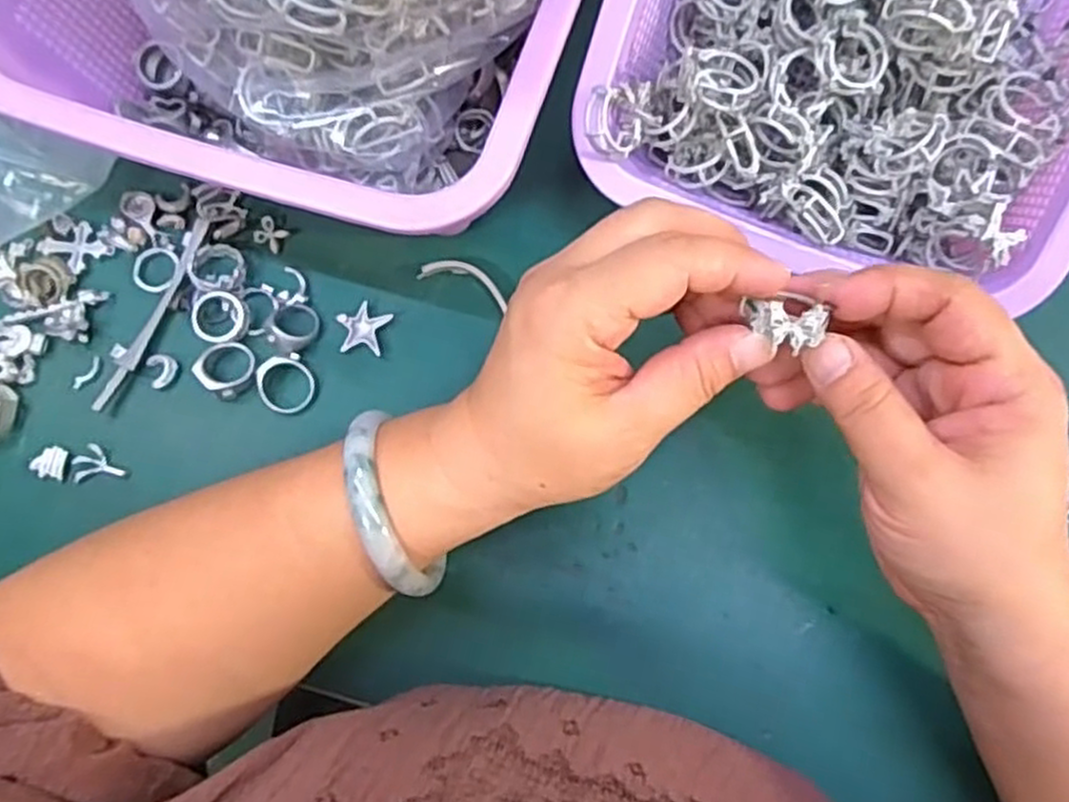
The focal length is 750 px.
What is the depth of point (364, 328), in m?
0.333
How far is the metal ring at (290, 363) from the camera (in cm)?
32.8
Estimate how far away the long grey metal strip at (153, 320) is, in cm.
33.5
